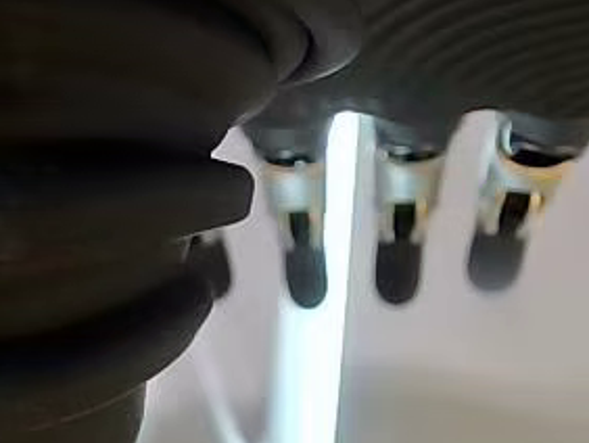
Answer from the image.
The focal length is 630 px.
Distance of pixel column 297, row 17 from the lens? Reply in plain English.
It's 2.5 in away.
What's the depth of pixel column 468, row 72 in this frame? Reply in plain English.
The camera is 3.3 in from pixel column 468, row 72.
Work out how far pixel column 448, row 24 is from the camera's viewpoint. Reply in plain English.
Pixel column 448, row 24 sits about 3.0 in away.
From the camera, how far is pixel column 130, row 341? Reply in plain English.
Around 2.5 in.
the depth at pixel column 395, row 11? Reply in plain English.
It's 2.9 in away.
